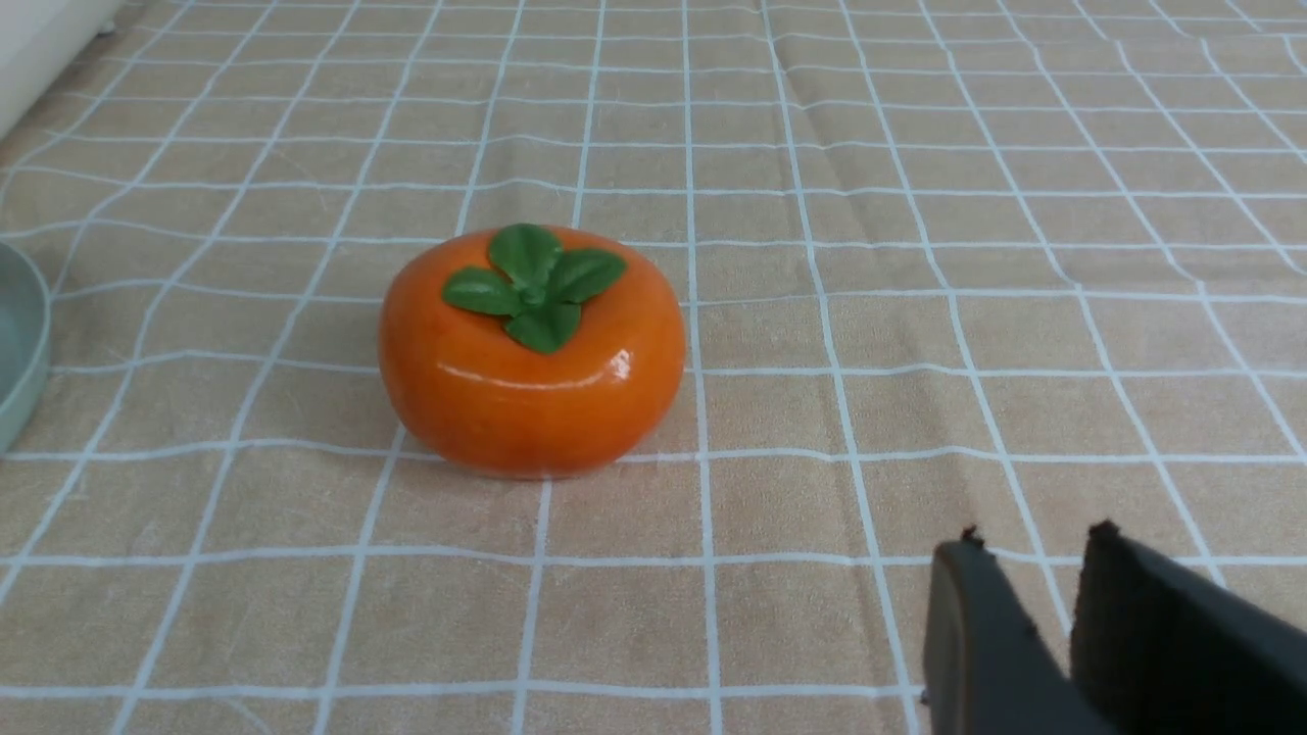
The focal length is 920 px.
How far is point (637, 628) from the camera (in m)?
0.249
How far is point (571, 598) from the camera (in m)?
0.255
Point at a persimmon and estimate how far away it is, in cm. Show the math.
Location: (533, 330)
Edges: (379, 351), (684, 351)
Apparent span = 684 − 379 = 305 px
Physical span ≈ 8.7 cm
Depth = focal length × physical span ÷ apparent span = 920 × 8.7 ÷ 305 = 26.2 cm
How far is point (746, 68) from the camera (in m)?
0.501
